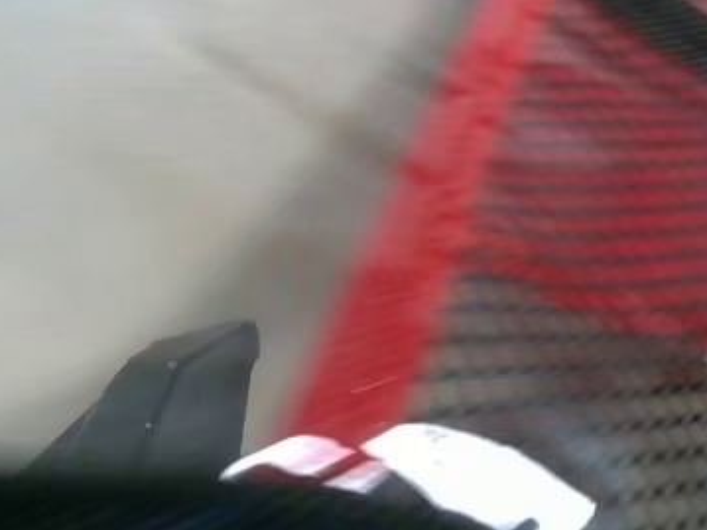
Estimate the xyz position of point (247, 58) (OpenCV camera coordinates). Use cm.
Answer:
(-2.0, -4.0, 15.4)

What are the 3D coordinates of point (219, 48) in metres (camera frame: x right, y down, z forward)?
(-0.026, -0.042, 0.155)

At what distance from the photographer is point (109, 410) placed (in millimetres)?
79

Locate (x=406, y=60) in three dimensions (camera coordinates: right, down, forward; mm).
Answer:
(11, -40, 152)

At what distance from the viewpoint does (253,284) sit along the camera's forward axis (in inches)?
4.91

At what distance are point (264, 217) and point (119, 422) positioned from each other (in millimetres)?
60

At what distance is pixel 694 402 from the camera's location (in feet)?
0.341

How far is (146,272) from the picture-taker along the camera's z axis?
12.6 centimetres

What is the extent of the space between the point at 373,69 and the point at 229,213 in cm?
4.3

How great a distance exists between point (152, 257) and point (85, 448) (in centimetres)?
5.5

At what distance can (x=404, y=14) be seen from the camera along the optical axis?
0.160 metres

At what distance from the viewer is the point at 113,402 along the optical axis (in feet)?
0.263

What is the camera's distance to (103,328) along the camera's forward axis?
0.398ft

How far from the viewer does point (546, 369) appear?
0.103 meters

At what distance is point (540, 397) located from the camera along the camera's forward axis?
0.099 meters

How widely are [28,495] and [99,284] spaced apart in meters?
0.057
